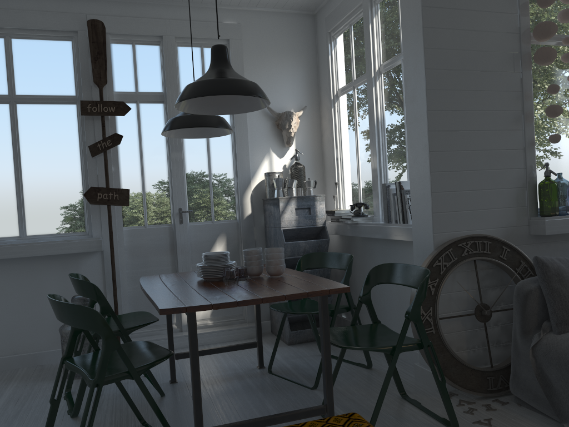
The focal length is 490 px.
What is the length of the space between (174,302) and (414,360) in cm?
235

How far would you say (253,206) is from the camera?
557 centimetres

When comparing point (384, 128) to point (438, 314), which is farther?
point (384, 128)

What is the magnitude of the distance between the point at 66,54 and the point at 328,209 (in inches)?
128

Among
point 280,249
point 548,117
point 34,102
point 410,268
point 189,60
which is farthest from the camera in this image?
point 189,60

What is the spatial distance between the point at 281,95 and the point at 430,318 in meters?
3.26

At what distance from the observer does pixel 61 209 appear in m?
5.01

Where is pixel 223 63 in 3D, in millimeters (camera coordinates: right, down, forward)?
(-410, -1060, 3291)

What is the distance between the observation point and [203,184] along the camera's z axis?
5454 mm

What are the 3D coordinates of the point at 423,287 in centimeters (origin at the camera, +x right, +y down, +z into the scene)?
(81, 38, 288)

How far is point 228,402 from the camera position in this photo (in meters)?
3.64

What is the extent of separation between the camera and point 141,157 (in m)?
5.23

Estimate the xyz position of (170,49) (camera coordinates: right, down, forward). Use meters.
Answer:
(-1.22, -1.84, 5.25)

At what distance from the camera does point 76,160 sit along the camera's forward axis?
5.05 m

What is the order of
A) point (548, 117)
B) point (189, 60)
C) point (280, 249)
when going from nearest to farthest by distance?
1. point (280, 249)
2. point (548, 117)
3. point (189, 60)

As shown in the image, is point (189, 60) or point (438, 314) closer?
point (438, 314)

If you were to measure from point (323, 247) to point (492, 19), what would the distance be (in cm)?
255

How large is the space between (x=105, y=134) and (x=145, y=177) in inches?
23.5

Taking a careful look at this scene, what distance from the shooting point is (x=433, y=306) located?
11.3ft

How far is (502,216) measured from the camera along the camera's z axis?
376cm

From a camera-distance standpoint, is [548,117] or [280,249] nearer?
[280,249]

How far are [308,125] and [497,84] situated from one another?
2435 millimetres

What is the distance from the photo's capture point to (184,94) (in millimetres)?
3150
